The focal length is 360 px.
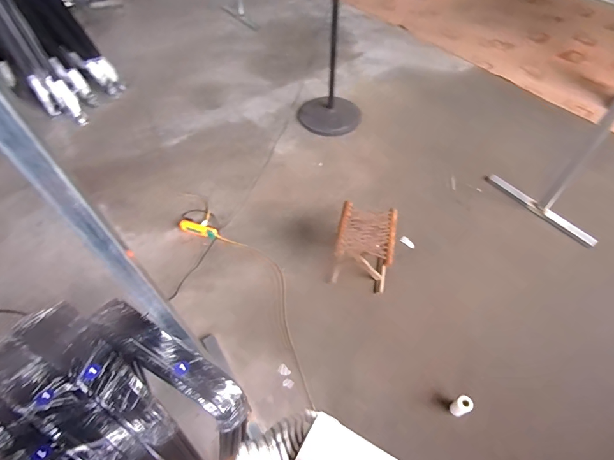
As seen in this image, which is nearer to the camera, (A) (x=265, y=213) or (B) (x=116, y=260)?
(B) (x=116, y=260)

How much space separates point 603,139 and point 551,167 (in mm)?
312

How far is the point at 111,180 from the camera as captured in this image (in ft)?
7.197

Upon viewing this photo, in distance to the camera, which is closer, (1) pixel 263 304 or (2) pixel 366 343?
(2) pixel 366 343

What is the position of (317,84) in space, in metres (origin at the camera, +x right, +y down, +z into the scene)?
(0.080, -1.037, 2.566)

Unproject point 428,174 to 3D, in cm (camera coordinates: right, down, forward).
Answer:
(71.4, -32.3, 207.5)

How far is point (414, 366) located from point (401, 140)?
4.740 feet

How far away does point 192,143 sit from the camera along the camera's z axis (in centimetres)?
231.9

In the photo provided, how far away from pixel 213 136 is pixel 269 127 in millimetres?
380

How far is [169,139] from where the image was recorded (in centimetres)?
234.0

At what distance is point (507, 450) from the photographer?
1319 mm

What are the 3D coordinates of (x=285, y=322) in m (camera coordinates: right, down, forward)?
(-0.088, 0.392, 1.515)

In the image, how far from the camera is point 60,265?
1.854 meters

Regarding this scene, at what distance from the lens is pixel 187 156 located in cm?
224.1

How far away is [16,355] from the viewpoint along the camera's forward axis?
611mm

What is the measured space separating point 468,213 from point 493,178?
0.233 metres

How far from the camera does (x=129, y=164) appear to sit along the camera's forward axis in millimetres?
2261

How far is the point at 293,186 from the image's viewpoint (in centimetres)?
214.7

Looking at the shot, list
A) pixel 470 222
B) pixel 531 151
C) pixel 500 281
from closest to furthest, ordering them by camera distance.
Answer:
pixel 500 281
pixel 470 222
pixel 531 151

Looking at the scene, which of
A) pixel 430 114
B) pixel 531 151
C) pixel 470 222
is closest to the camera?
pixel 470 222

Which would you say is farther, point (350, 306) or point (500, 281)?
point (500, 281)

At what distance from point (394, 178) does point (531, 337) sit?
3.526ft

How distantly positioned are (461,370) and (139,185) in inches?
78.42
